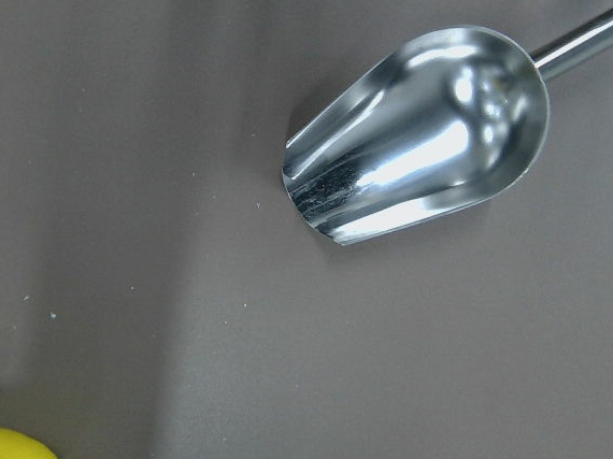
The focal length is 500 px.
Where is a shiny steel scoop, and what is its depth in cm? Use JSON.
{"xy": [439, 128], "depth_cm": 28.5}
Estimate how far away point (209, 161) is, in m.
0.304
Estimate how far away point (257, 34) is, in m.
0.300
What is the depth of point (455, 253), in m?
0.311
